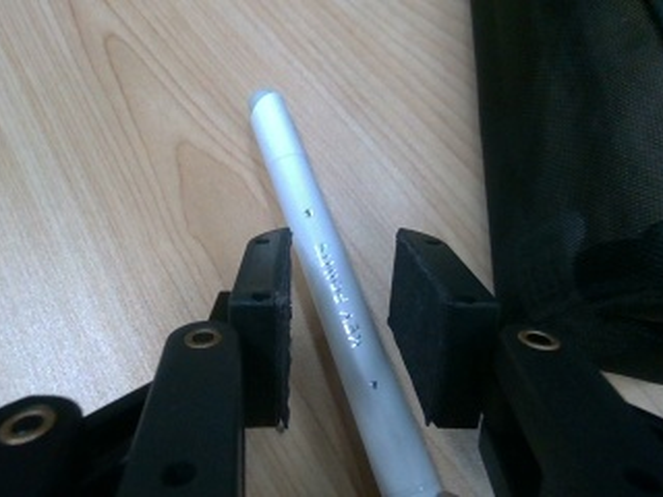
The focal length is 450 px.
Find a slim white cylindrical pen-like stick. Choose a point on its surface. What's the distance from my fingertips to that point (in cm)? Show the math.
Where the fingertips would meet: pixel (333, 274), depth: about 11.2 cm
Slim white cylindrical pen-like stick: pixel (402, 469), depth: about 9.8 cm
Ahead = object depth - fingertip depth = 9.8 - 11.2 = -1.4 cm
Right of the fingertips: about 1.4 cm
Down from the fingertips: about 4.2 cm
Total distance = sqrt(ahead^2 + right^2 + down^2) = sqrt((-1.4)^2 + 1.4^2 + 4.2^2) = 4.6 cm
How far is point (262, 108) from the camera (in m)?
0.141
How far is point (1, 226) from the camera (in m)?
0.130
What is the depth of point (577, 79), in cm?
9.2
